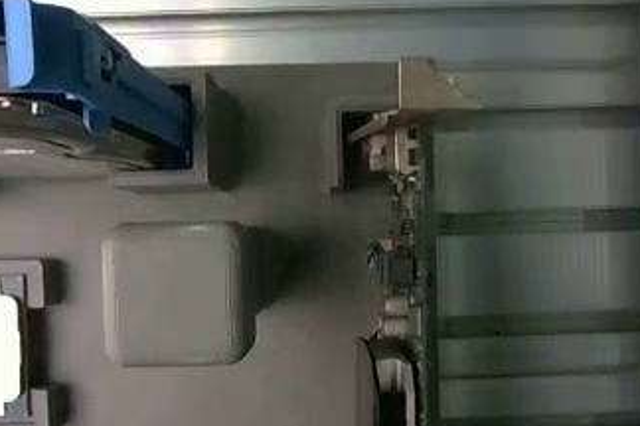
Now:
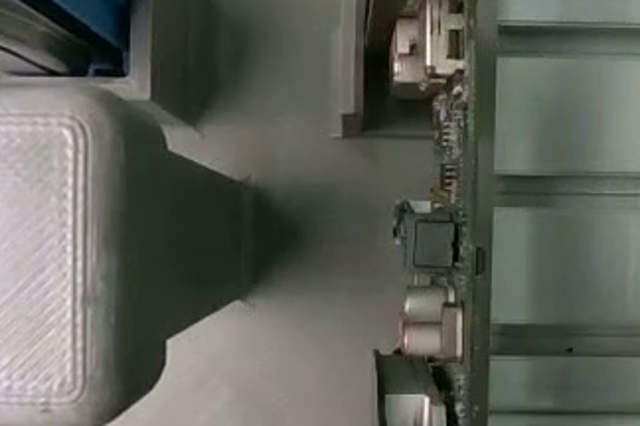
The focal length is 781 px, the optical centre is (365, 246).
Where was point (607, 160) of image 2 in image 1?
[514, 200]
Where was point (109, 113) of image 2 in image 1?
[233, 232]
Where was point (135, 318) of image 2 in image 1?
[245, 316]
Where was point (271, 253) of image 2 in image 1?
[286, 275]
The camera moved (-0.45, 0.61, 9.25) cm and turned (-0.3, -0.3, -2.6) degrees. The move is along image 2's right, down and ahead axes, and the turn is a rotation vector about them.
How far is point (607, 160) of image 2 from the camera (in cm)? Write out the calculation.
Match in image 1: (514, 200)
Lens distortion: small
Corrected for the turn = (514, 200) rotated by (0.3, 0.3, 2.6) degrees = (520, 203)
Disparity in x = 520 - 607 = -87 px
Pixels from centre = 520 - 365 = 155 px
Depth = (focal length · move right - pixels from centre · move ahead) / disparity = (781 · (-0.45) - 155 · 9.25) / (-87) = (-351.45 - 1433.75) / (-87) = -1785.2 / (-87) = 20.5 cm
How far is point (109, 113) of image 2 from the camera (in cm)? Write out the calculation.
Match in image 1: (233, 232)
Lens distortion: small
Corrected for the turn = (233, 232) rotated by (0.3, 0.3, 2.6) degrees = (238, 222)
Disparity in x = 238 - 109 = 129 px
Pixels from centre = 238 - 365 = -127 px
Depth = (focal length · move right - pixels from centre · move ahead) / disparity = (781 · (-0.45) - (-127) · 9.25) / 129 = (-351.45 - (-1174.75)) / 129 = 823.3 / 129 = 6.4 cm
